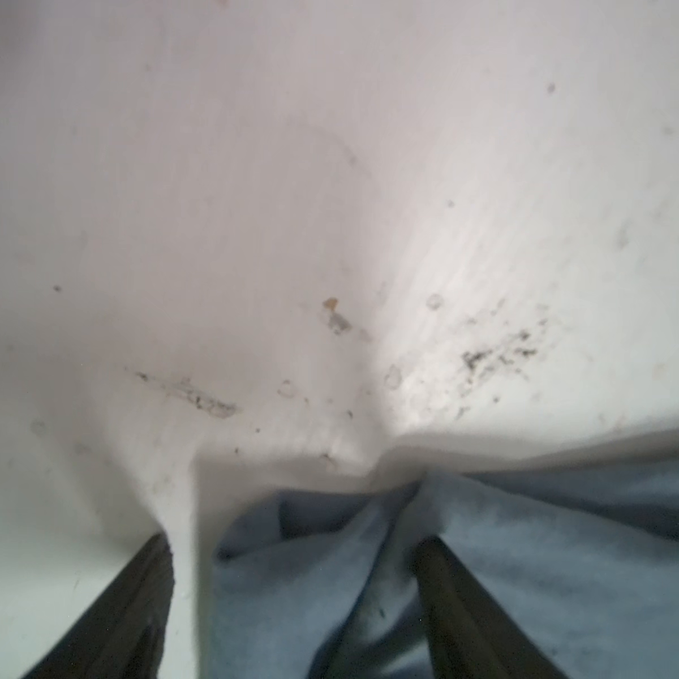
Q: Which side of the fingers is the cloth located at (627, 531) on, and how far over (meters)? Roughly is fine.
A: right by 0.08 m
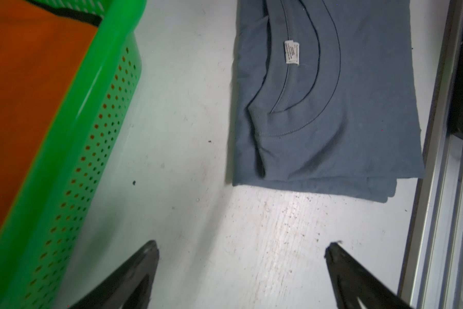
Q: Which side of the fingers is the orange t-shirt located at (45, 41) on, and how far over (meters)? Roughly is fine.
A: left by 0.17 m
